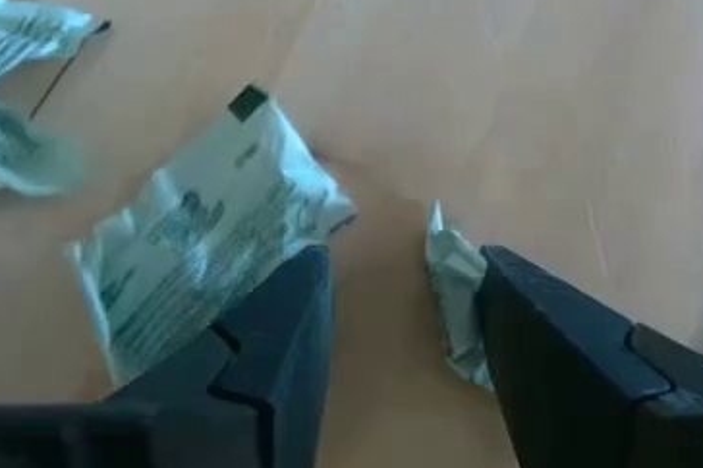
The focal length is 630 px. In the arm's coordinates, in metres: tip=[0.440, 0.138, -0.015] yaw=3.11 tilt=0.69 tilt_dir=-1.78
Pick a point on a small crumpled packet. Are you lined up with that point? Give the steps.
Small crumpled packet: at (456, 294)
Where the gripper would land if lowered vertically: (413, 282)
Gap right in the image ~ 0.007 m
Gap up in the image ~ -0.003 m
Image right, in the arm's axes = (cos(yaw), sin(yaw)) = (cos(3.11), sin(3.11)) = (-1.000, 0.032)
Image up, in the arm's axes = (-sin(yaw), cos(yaw)) = (-0.032, -1.000)
Move = gap right * image right + gap up * image up = 0.007 * (-1.000, 0.032) + (-0.003) * (-0.032, -1.000) = (-0.007, 0.003) m
New position = tip + move = (0.440, 0.138) + (-0.007, 0.003) = (0.433, 0.141) m
Distance to move = sqrt((-0.007)**2 + 0.003**2) = 0.008 m
Lined up (within 0.02 m)? 0.008 < 0.02, so yes
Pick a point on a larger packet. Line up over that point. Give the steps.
Larger packet: at (197, 246)
Where the gripper would land if lowered vertically: (413, 282)
Gap right in the image ~ -0.037 m
Gap up in the image ~ 0.004 m
Image right, in the arm's axes = (cos(yaw), sin(yaw)) = (cos(3.11), sin(3.11)) = (-1.000, 0.032)
Image up, in the arm's axes = (-sin(yaw), cos(yaw)) = (-0.032, -1.000)
Move = gap right * image right + gap up * image up = -0.037 * (-1.000, 0.032) + 0.004 * (-0.032, -1.000) = (0.037, -0.005) m
New position = tip + move = (0.440, 0.138) + (0.037, -0.005) = (0.477, 0.133) m
Distance to move = sqrt(0.037**2 + (-0.005)**2) = 0.037 m
Already lined up (within 0.02 m)? 0.037 >= 0.02, so no
